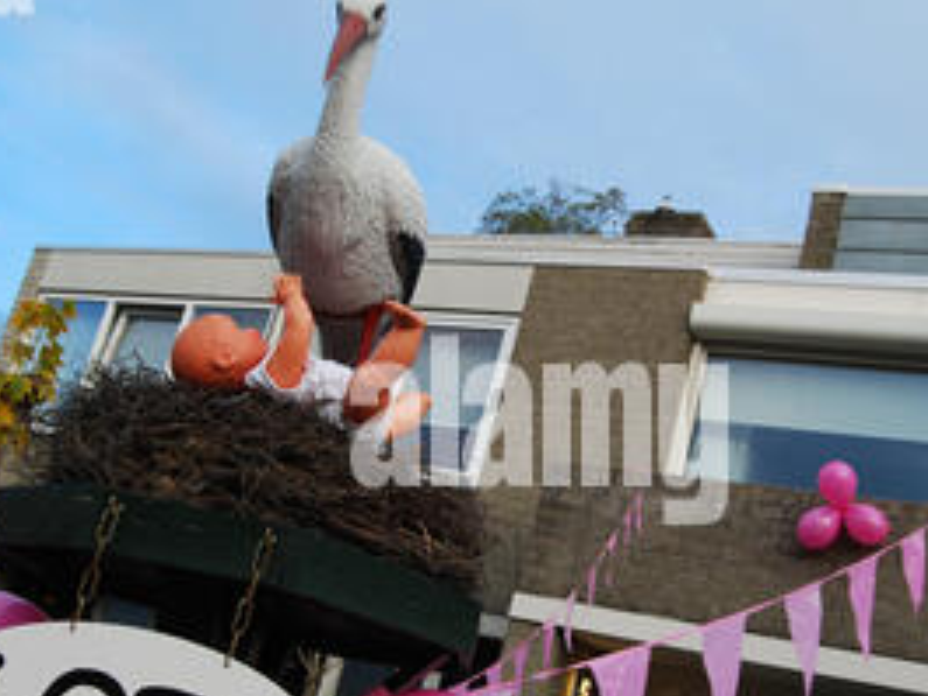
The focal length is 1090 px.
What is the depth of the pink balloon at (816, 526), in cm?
707.8
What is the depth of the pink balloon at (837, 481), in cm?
709.8
